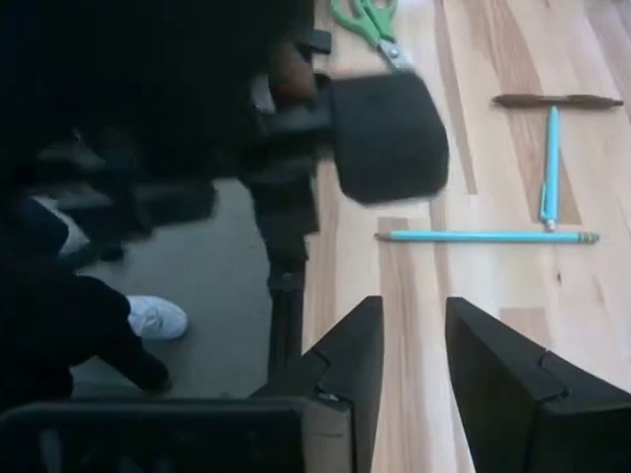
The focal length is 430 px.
<question>How should I move — left/right, up/down — so the gripper aims at the dark brown pen at 512,100?
A) right 12.2 cm, then up 3.6 cm
B) left 12.2 cm, then up 3.6 cm
C) right 12.2 cm, then down 3.6 cm
D) left 12.2 cm, then down 3.6 cm</question>
<answer>A</answer>
<question>sideways offset the teal pen at 552,135 vs gripper
A) right 15.5 cm
B) left 15.5 cm</question>
<answer>A</answer>
<question>What distance along the pointing axis separates the jaws from the teal pen at 552,135?
A) 15.7 cm
B) 31.0 cm
C) 7.9 cm
D) 61.5 cm</question>
<answer>B</answer>
<question>Would the hand remain short of the dark brown pen at 512,100 following a 20 cm forward move along its axis?
A) Yes
B) No</question>
<answer>A</answer>
